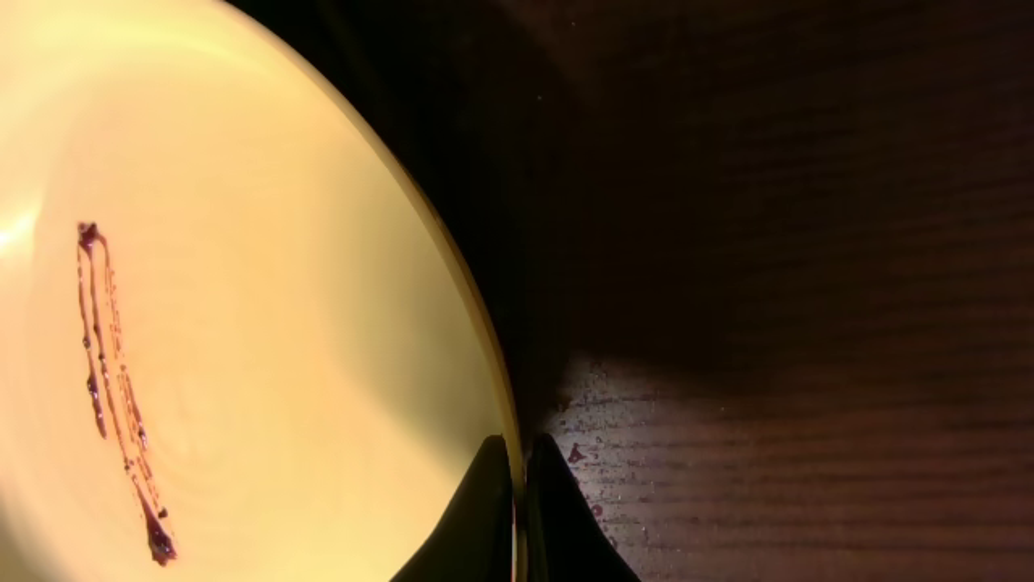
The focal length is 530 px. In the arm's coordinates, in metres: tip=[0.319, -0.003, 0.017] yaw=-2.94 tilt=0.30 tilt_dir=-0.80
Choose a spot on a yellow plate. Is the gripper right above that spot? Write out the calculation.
Yellow plate: at (307, 353)
Going straight down, the gripper lands at: (532, 419)
Offset right in the image: about -0.045 m
Offset up in the image: about 0.018 m
Image right, in the arm's axes = (cos(yaw), sin(yaw)) = (cos(-2.94), sin(-2.94)) = (-0.980, -0.200)
Image up, in the arm's axes = (-sin(yaw), cos(yaw)) = (0.200, -0.980)
Move = offset right * image right + offset up * image up = -0.045 * (-0.980, -0.200) + 0.018 * (0.200, -0.980) = (0.048, -0.009) m
Target = tip + move = (0.319, -0.003) + (0.048, -0.009) = (0.367, -0.012) m
Length of the move = sqrt(0.048^2 + (-0.009)^2) = 0.049 m
Lined up (within 0.02 m)? 0.049 >= 0.02, so no
